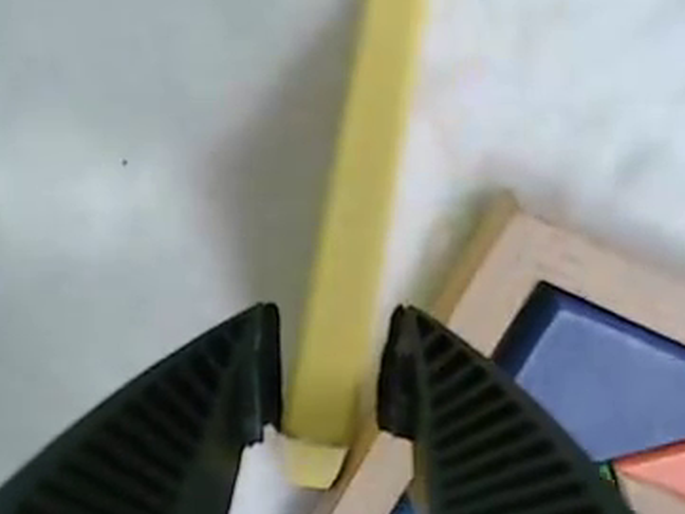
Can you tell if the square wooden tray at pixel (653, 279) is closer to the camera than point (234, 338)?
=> No.
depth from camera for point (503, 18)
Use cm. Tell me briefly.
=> Point (503, 18) sits 12.8 cm from the camera.
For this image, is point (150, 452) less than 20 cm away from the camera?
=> Yes.
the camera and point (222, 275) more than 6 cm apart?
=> Yes.
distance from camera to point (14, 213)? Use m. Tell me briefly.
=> Measured from the camera, point (14, 213) is 0.142 m away.
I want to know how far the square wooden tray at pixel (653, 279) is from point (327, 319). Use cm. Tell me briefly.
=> The estimated distance from point (327, 319) to the square wooden tray at pixel (653, 279) is 5.4 cm.
